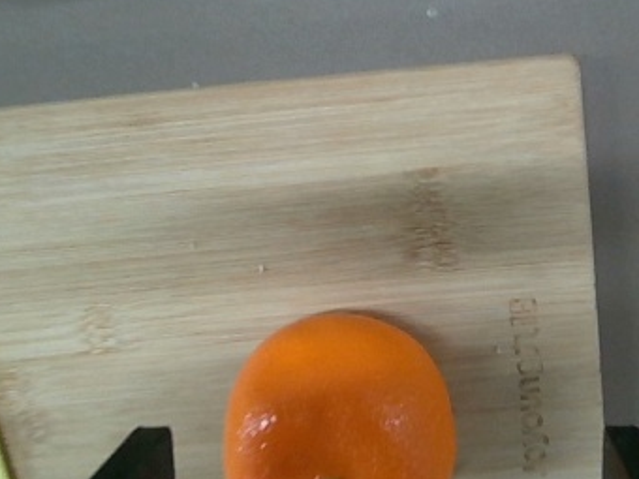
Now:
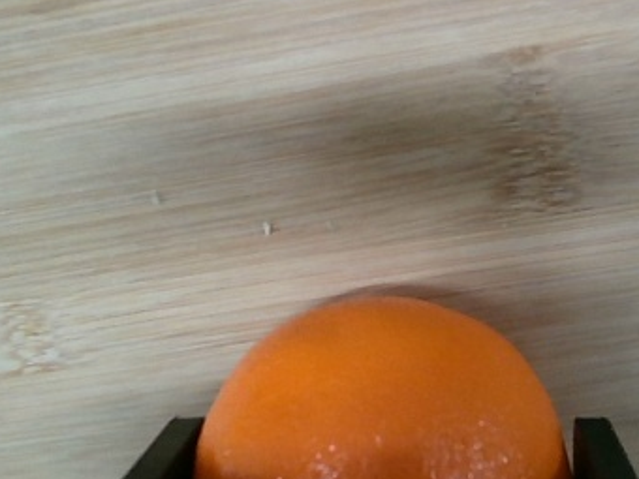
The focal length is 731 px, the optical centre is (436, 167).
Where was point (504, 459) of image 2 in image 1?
[391, 409]
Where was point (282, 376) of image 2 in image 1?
[266, 355]
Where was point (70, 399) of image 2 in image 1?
[120, 372]
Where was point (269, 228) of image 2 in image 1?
[262, 268]
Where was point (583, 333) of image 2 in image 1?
[457, 348]
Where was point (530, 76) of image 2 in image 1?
[430, 185]
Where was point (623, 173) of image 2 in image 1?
[485, 248]
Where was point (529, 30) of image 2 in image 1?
[431, 158]
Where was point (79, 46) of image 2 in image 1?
[155, 147]
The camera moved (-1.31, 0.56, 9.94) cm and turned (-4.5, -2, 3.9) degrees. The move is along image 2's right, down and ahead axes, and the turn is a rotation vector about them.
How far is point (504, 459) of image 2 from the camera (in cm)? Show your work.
In image 1: (391, 409)
Lens distortion: small
Corrected for the turn = (391, 409) rotated by (4.5, 2, -3.9) degrees = (432, 348)
Parallax in y = 348 − 459 = -111 px
Pixels from centre = 348 − 167 = 181 px
Depth = (focal length × move down − pixels from centre × move ahead) ÷ parallax = (731 × 0.56 − 181 × 9.94) ÷ (-111) = (409.36 − 1799.14) ÷ (-111) = -1389.78 ÷ (-111) = 12.5 cm
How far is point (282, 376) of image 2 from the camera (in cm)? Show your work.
In image 1: (266, 355)
Lens distortion: small
Corrected for the turn = (266, 355) rotated by (4.5, 2, -3.9) degrees = (306, 304)
Parallax in y = 304 − 376 = -72 px
Pixels from centre = 304 − 167 = 137 px
Depth = (focal length × move down − pixels from centre × move ahead) ÷ parallax = (731 × 0.56 − 137 × 9.94) ÷ (-72) = (409.36 − 1361.78) ÷ (-72) = -952.42 ÷ (-72) = 13.2 cm
